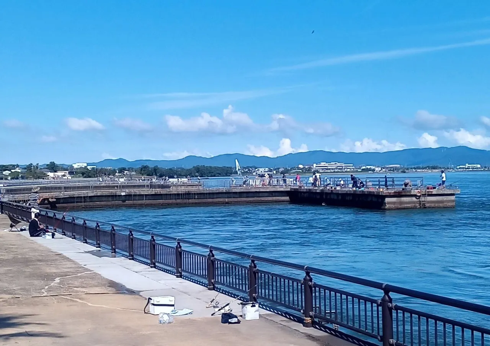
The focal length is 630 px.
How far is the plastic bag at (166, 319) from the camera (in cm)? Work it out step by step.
Opposite edges: (158, 318), (173, 318)
Real size ≈ 24.6 cm
Apparent size = 173 − 158 = 15 px
Distance from the camera = focal length × real size ÷ apparent size = 630 × 24.6 ÷ 15 = 1033.2 cm
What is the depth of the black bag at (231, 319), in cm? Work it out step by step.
Opposite edges: (220, 320), (240, 320)
Real size ≈ 32.2 cm
Apparent size = 240 − 220 = 20 px
Distance from the camera = focal length × real size ÷ apparent size = 630 × 32.2 ÷ 20 = 1014.3 cm
